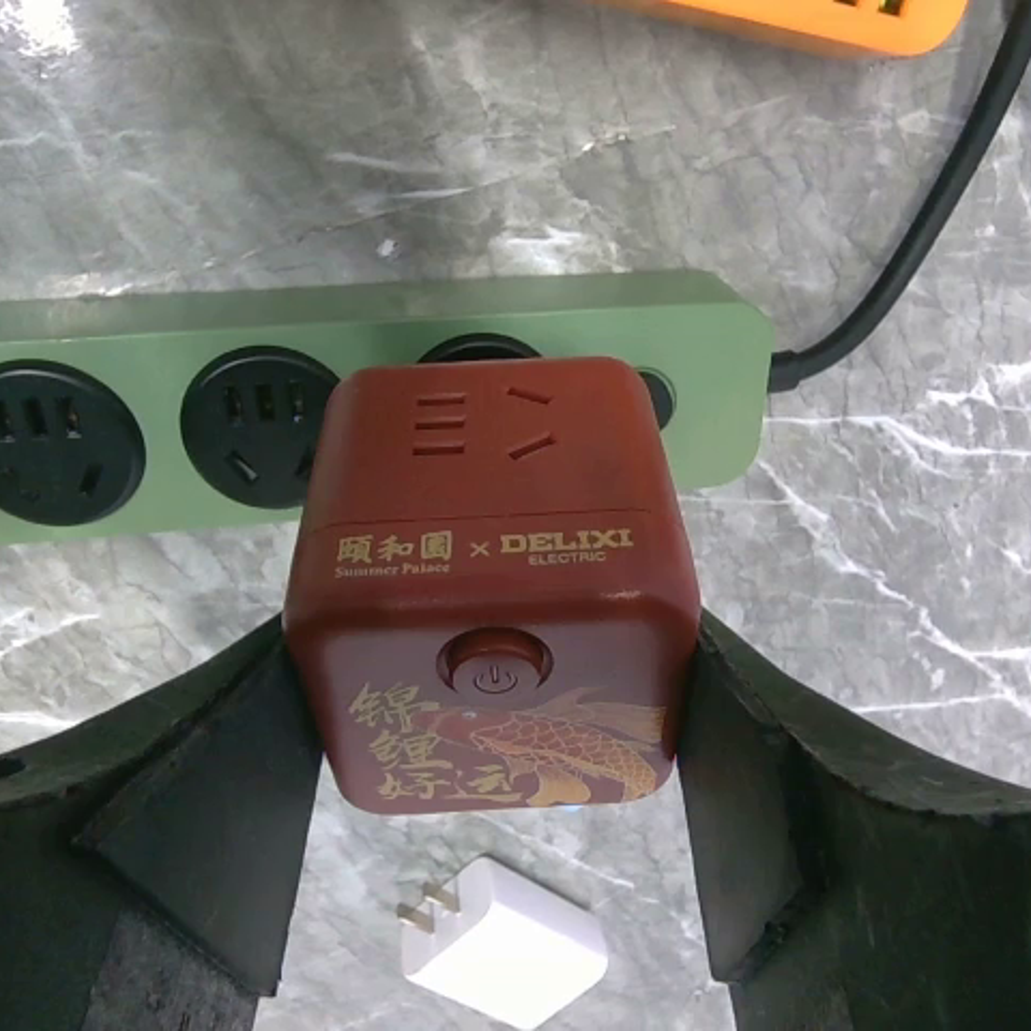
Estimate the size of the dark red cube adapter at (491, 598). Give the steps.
Physical size: about 7.4 cm
Endpoints: (479, 361), (503, 805)
Size in the image = sqrt((503 - 479)^2 + (805 - 361)^2) = 445 px
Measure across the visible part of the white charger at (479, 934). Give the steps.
Physical size: about 6.7 cm
Endpoints: (423, 904), (584, 992)
Size in the image = sqrt((584 - 423)^2 + (992 - 904)^2) = 183 px
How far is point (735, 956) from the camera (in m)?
0.099
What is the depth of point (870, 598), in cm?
26.9
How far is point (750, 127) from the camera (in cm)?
19.5
